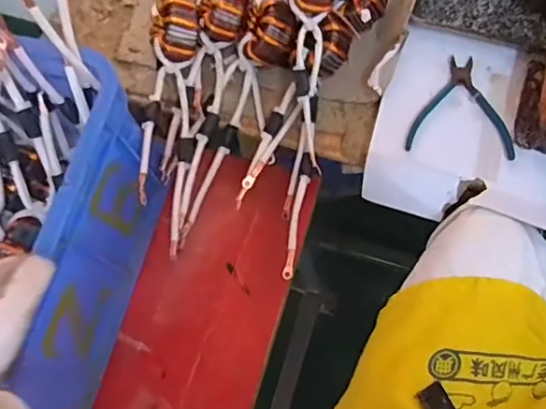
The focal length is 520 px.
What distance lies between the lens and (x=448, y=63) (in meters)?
0.64

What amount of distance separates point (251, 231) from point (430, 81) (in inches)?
11.51

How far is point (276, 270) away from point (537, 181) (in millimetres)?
330

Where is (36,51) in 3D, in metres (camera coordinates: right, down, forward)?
(-0.232, -0.153, 0.578)

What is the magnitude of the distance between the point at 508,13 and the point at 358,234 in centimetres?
66.7

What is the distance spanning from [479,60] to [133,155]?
1.410 ft

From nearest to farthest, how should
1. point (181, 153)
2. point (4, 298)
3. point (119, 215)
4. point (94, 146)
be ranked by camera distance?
point (4, 298)
point (94, 146)
point (119, 215)
point (181, 153)

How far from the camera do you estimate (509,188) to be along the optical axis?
22.48 inches

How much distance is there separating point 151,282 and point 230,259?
98 millimetres

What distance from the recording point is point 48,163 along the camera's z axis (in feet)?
2.02

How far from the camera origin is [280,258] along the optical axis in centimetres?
66.2

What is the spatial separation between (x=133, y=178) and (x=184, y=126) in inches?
3.68

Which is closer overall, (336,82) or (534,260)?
(534,260)

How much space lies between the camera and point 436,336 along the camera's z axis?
19.19 inches

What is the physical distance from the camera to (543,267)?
0.53 metres

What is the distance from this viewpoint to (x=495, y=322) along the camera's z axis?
1.573ft

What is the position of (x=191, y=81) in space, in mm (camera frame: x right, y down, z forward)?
(-97, -153, 686)

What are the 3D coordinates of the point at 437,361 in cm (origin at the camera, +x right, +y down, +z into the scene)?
(15.5, 14.8, 47.3)

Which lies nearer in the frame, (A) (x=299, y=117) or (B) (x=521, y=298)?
(B) (x=521, y=298)

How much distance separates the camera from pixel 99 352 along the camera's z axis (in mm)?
634

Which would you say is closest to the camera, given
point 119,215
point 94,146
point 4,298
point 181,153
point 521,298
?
point 4,298

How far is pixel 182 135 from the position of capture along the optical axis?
0.67 meters
